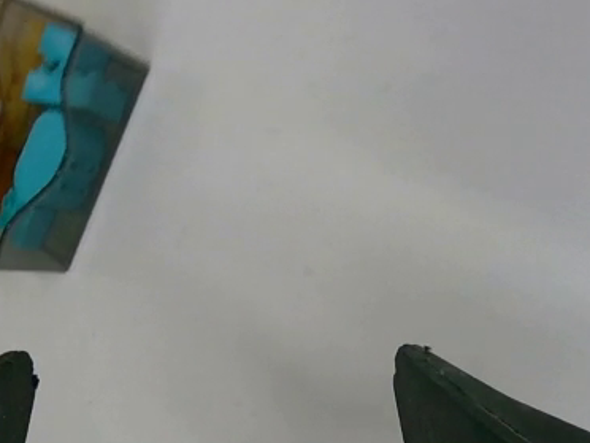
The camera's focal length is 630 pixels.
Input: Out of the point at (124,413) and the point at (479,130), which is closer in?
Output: point at (479,130)
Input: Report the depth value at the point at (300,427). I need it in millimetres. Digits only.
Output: 326
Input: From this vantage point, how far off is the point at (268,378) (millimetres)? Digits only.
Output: 339
